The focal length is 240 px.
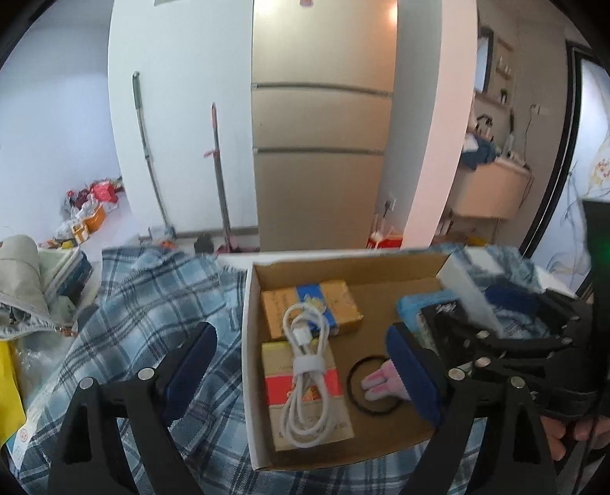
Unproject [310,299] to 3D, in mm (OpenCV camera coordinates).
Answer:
(5, 48, 218)

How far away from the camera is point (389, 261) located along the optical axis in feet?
0.823

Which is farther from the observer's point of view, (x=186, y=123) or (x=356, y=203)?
(x=186, y=123)

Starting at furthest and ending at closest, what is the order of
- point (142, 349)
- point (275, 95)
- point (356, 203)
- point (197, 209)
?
point (197, 209)
point (356, 203)
point (275, 95)
point (142, 349)

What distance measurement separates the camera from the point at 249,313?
0.181 metres

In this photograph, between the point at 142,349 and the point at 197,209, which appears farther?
the point at 197,209

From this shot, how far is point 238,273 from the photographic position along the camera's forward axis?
0.864ft

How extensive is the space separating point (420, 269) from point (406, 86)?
1.205 meters

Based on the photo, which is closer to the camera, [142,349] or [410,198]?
[142,349]

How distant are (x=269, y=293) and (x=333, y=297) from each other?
61 millimetres

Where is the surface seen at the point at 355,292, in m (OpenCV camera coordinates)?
(0.055, 0.049, 0.251)

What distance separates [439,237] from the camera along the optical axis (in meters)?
1.690

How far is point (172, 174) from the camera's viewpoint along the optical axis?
4.107 ft

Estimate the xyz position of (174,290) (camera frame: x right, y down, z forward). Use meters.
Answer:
(-0.141, 0.045, 0.228)

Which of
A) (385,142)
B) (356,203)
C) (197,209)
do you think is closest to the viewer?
(385,142)

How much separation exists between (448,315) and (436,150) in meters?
1.075

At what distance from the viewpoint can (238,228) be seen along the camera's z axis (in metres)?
1.539

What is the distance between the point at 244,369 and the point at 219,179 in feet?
3.336

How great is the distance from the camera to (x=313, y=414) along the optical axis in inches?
5.27

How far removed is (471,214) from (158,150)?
6.318 ft

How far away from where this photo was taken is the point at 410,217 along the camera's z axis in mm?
1177

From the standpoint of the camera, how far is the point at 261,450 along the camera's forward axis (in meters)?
0.104

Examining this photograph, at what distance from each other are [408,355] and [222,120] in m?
1.371
